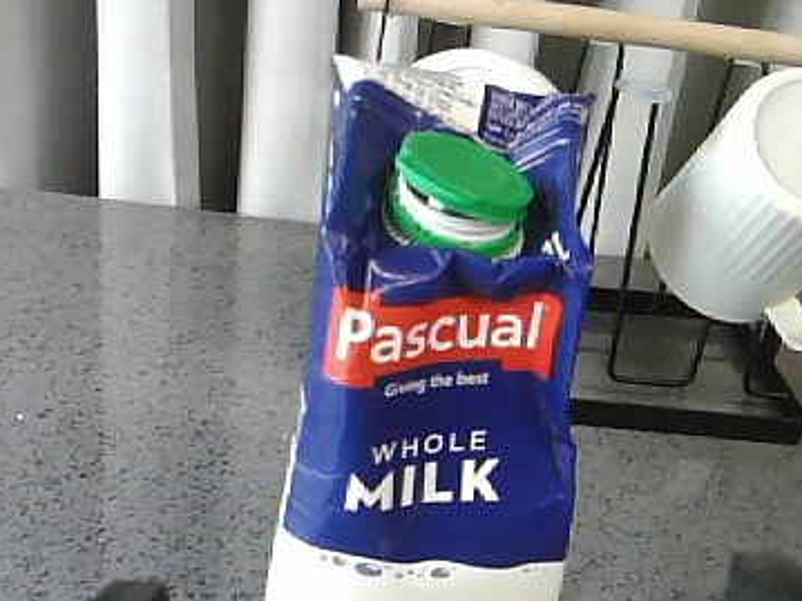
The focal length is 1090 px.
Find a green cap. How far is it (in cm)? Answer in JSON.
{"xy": [452, 168], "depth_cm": 22.8}
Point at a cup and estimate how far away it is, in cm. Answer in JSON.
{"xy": [789, 186], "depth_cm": 43.6}
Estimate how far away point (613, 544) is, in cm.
44.0
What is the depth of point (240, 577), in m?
0.394
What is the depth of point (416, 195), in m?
0.226
